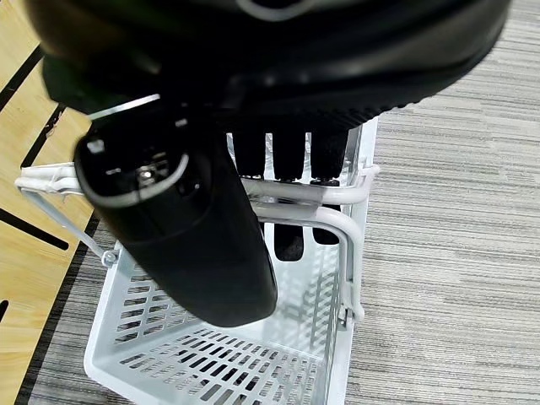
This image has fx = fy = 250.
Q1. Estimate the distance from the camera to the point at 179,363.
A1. 0.312m

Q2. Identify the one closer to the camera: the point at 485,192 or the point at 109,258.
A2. the point at 109,258

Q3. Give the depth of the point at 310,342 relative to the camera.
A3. 0.437m

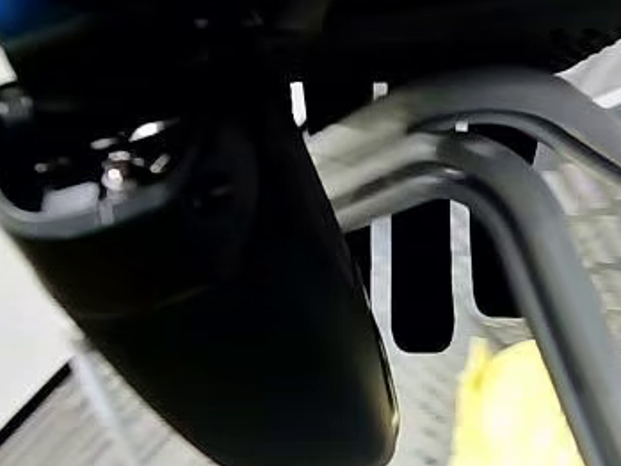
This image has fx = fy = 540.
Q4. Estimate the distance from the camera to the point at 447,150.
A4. 0.075m

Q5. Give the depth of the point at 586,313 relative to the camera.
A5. 0.068m

